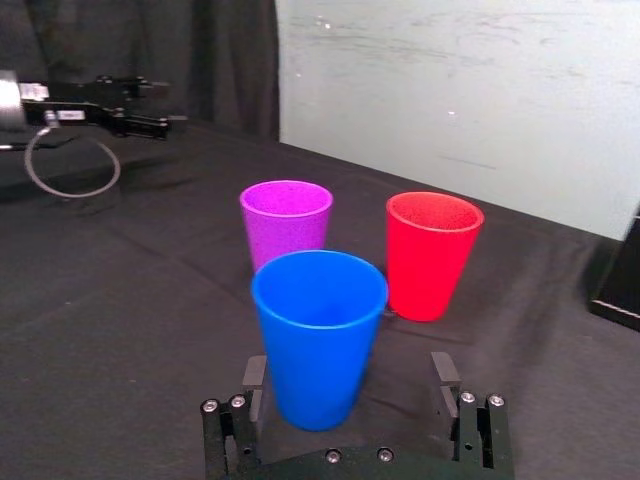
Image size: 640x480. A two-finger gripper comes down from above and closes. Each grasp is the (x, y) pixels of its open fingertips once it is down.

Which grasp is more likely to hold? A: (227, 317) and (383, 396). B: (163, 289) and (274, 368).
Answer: A

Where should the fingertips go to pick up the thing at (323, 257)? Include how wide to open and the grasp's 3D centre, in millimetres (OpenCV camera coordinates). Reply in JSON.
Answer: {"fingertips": [[234, 324], [400, 334]], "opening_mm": 85, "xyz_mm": [-3, 43, 202]}

